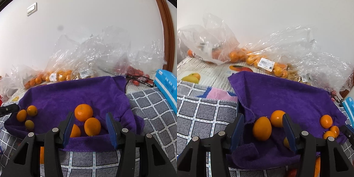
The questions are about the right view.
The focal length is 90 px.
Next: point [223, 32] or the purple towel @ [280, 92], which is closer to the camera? point [223, 32]
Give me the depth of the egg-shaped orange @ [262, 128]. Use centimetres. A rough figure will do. 13 cm
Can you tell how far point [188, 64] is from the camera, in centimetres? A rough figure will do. 23 cm
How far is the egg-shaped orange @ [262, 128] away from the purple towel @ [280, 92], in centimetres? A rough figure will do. 14 cm
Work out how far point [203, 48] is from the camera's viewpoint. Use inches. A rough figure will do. 8 in
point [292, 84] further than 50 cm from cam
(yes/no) no
